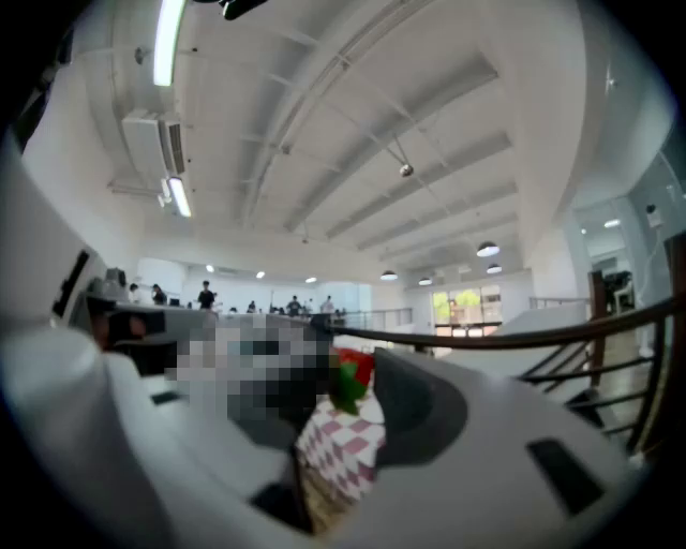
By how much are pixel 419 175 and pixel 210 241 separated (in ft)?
19.080

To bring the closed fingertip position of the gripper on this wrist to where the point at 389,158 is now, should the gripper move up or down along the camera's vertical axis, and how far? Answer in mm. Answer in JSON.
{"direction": "up", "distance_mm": 2220}

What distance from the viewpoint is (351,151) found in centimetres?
249.8

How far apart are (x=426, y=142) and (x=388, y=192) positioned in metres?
1.569

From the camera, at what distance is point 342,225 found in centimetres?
520.6

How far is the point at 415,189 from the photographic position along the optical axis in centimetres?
331.4

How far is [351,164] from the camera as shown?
2.714 metres

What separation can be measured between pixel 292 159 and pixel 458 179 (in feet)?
11.608

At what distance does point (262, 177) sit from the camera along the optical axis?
252.6 cm

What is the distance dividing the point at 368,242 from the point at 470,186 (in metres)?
3.970

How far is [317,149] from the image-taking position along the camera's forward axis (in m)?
2.404

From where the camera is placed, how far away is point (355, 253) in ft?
21.603

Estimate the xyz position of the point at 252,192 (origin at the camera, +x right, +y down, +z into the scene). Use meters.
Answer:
(-1.977, -1.627, 2.871)

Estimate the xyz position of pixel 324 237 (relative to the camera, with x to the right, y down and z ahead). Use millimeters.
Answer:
(-865, -1229, 5820)

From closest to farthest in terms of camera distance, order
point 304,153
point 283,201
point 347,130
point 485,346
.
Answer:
point 485,346 → point 347,130 → point 304,153 → point 283,201

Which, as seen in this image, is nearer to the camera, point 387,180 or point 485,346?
point 485,346

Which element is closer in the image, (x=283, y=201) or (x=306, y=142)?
(x=306, y=142)

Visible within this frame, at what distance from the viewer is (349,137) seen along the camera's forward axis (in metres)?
2.218

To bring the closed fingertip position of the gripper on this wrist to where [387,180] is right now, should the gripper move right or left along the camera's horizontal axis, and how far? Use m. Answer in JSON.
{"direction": "right", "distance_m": 0.902}

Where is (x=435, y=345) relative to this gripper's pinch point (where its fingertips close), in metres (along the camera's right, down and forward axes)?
(0.524, 0.388, 0.724)

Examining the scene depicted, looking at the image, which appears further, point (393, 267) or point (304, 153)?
point (393, 267)

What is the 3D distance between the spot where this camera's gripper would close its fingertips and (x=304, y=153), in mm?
3255

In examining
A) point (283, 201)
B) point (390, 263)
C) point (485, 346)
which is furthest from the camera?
point (390, 263)

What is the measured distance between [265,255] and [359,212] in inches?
125.94

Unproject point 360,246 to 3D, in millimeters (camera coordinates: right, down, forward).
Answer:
(532, -1020, 6556)

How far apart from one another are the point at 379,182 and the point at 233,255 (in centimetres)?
451.4

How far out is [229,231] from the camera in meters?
4.196
